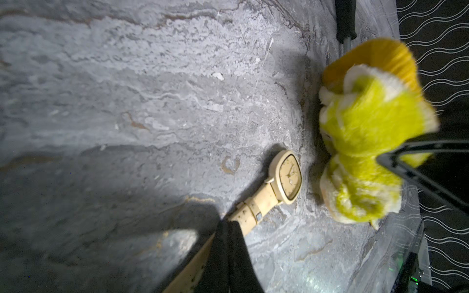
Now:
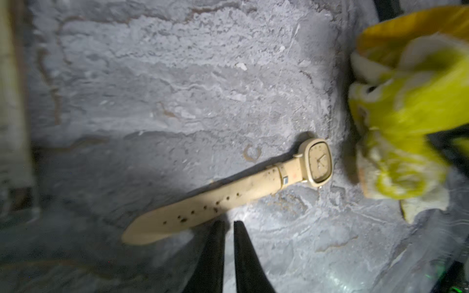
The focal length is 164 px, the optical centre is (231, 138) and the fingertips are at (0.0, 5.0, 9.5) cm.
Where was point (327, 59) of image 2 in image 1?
[299, 72]
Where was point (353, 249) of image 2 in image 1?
[329, 253]
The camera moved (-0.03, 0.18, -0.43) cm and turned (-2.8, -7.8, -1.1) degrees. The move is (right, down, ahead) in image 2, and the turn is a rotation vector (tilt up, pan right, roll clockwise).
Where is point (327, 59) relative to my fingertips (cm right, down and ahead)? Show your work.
Match in image 1: (299, 72)
Lens distortion: small
With the camera's turn undone = (299, 72) rotated by (2.8, 7.8, 1.1) degrees = (330, 59)
Disparity in x = 330 - 327 = 3 px, too small to triangulate
Depth ≈ 15.4 cm
Right of the camera ≈ 9.1 cm
Down from the camera ≈ -6.9 cm
Offset = (right, down, depth) - fingertips = (9.1, -6.9, 15.4) - (0.0, 5.0, 9.5) = (9.1, -11.9, 5.9) cm
Would closing now pinch that exact spot? no
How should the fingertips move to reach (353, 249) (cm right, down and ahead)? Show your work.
Match in image 1: (329, 253)
Lens distortion: small
With the camera's turn undone = (329, 253) rotated by (2.8, 7.8, 1.1) degrees = (356, 254)
Disparity in y = 254 - 249 = 5 px, too small to triangulate
Depth ≈ 16.7 cm
Right of the camera ≈ 12.5 cm
Down from the camera ≈ 10.6 cm
Offset = (right, down, depth) - fingertips = (12.5, 10.6, 16.7) - (0.0, 5.0, 9.5) = (12.5, 5.6, 7.2) cm
Would closing now pinch that exact spot? no
